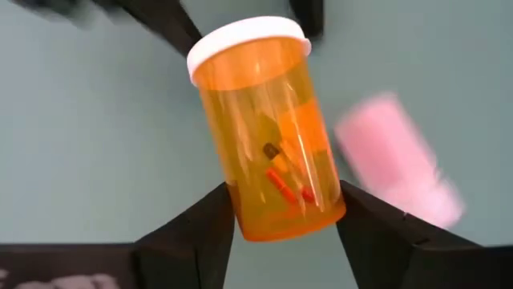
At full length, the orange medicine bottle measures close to 6.2 cm.
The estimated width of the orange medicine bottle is 3.8 cm.
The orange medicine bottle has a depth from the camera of 8.1 cm.
